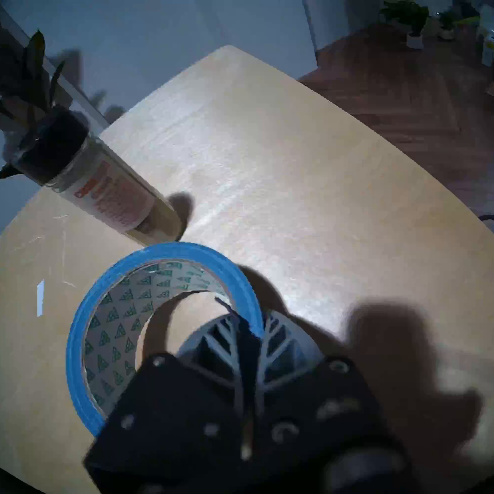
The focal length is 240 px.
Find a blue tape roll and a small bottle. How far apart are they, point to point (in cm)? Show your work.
Blue tape roll: at (224, 270), depth ≈ 11.2 cm
Small bottle: at (60, 156), depth ≈ 10.6 cm
Offset across the image ≈ 9.9 cm
Depth offset = 11.2 - 10.6 = 0.6 cm
Distance = √(offset across the image² + depth offset²) = √(9.9² + 0.6²) = 9.9 cm
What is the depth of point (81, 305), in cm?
11.5
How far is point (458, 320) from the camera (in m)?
0.11
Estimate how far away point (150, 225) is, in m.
0.17
